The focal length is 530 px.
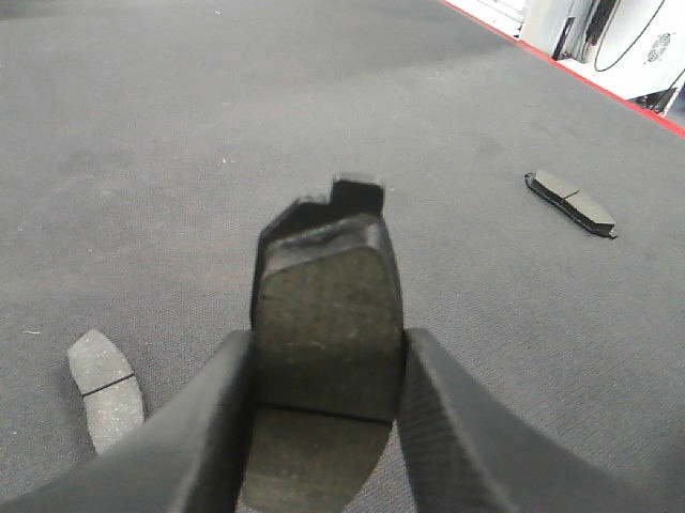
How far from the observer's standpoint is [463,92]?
75.7cm

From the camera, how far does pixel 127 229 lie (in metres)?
0.46

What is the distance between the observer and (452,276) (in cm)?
47.3

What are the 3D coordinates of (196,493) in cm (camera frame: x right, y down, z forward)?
(-1.7, 3.3, 6.7)

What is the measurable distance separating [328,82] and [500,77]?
0.28 metres

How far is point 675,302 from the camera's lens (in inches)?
19.15

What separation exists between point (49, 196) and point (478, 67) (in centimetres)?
63.9

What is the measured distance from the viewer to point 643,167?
25.84 inches

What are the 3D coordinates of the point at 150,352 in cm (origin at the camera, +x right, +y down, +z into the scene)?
(-12.7, 8.4, 37.7)

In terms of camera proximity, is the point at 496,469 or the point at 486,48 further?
the point at 486,48

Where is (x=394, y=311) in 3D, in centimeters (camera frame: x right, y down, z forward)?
(1.4, 1.6, 11.1)

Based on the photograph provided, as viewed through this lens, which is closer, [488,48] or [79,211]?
[79,211]

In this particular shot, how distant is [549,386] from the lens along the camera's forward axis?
40.1cm

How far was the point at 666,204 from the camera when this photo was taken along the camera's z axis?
1.970ft

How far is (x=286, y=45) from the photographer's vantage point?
0.80 m

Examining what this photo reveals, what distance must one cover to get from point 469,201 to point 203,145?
292mm

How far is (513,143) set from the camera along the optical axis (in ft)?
2.17

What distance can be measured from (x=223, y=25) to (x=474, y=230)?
54.2 cm

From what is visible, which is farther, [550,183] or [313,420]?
[550,183]

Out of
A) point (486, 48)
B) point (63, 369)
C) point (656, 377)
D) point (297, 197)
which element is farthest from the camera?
point (486, 48)

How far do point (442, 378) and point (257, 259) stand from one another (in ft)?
0.16

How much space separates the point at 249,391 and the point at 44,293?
1.156 feet

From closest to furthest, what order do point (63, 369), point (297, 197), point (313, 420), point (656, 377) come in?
point (313, 420) < point (63, 369) < point (656, 377) < point (297, 197)
